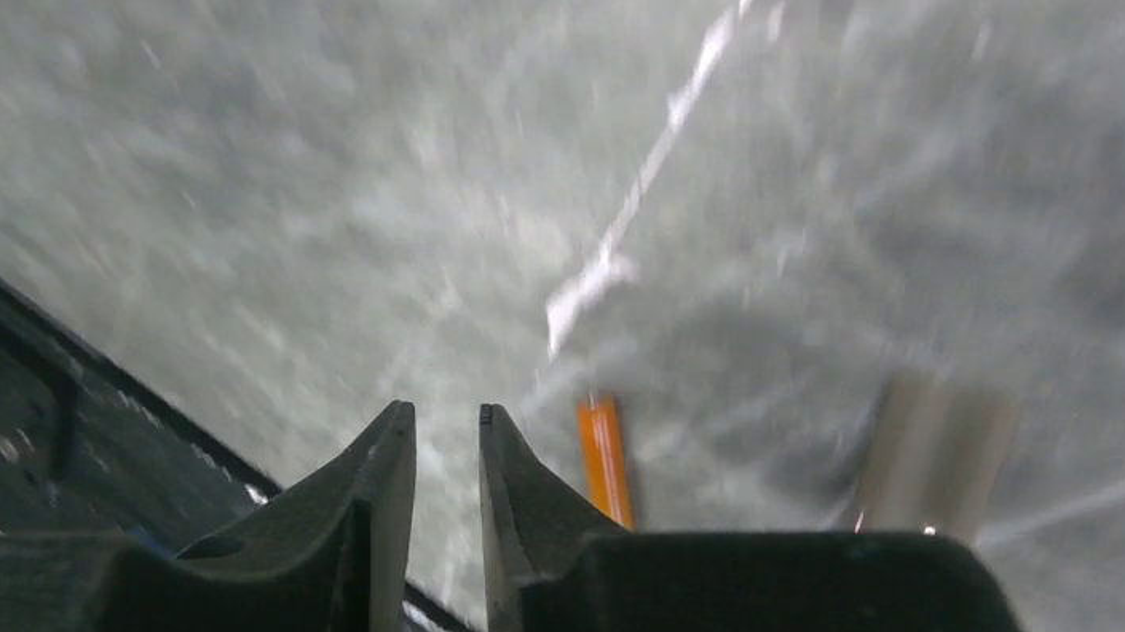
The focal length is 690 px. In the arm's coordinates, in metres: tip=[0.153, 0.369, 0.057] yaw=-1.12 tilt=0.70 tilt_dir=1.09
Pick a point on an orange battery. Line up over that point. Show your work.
Orange battery: at (596, 410)
Going straight down, the gripper lands at: (525, 347)
Error right in the picture ≈ 0.021 m
Error up in the picture ≈ -0.014 m
Picture right, in the arm's axes = (cos(yaw), sin(yaw)) = (cos(-1.12), sin(-1.12)) = (0.436, -0.900)
Picture up, in the arm's axes = (-sin(yaw), cos(yaw)) = (0.900, 0.436)
Move = error right * picture right + error up * picture up = 0.021 * (0.436, -0.900) + (-0.014) * (0.900, 0.436) = (-0.003, -0.025) m
Goal = tip + move = (0.153, 0.369) + (-0.003, -0.025) = (0.150, 0.344) m
Distance to move = sqrt((-0.003)^2 + (-0.025)^2) = 0.025 m
Lined up already (within 0.02 m)? 0.025 >= 0.02, so no
